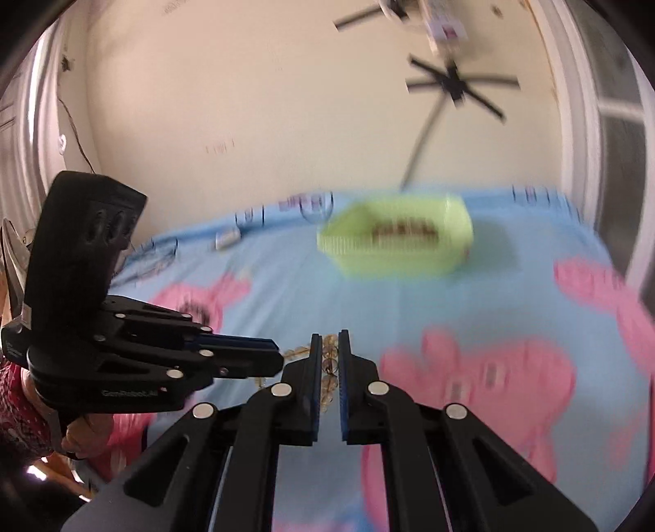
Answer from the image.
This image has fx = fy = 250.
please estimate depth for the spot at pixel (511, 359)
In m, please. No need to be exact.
Looks like 0.15 meters.
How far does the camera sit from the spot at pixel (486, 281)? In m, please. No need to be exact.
Maybe 0.23 meters.
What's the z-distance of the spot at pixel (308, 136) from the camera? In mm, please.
The depth is 439 millimeters.
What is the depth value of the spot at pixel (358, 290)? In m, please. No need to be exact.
I'd say 0.27 meters.
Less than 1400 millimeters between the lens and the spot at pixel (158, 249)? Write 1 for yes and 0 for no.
1
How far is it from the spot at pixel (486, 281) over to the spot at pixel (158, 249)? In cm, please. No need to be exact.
Close to 80 centimeters.
